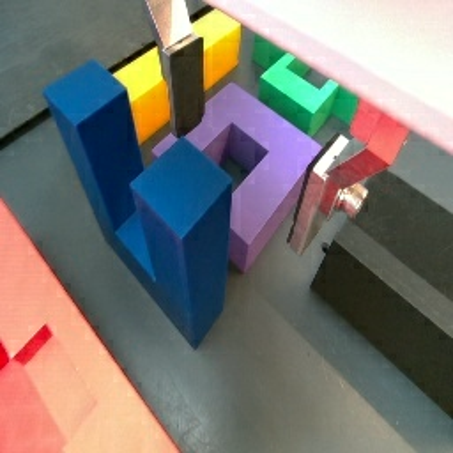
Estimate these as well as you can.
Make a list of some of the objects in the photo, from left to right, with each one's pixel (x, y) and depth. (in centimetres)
1. red block: [43, 335], 13.4 cm
2. yellow block: [144, 82], 24.8 cm
3. blue U-shaped block: [168, 220], 10.5 cm
4. purple block: [236, 124], 23.7 cm
5. green block: [266, 53], 31.9 cm
6. green block: [284, 87], 26.4 cm
7. green block: [345, 103], 28.0 cm
8. black rectangular block: [383, 273], 15.7 cm
9. red block: [388, 138], 9.2 cm

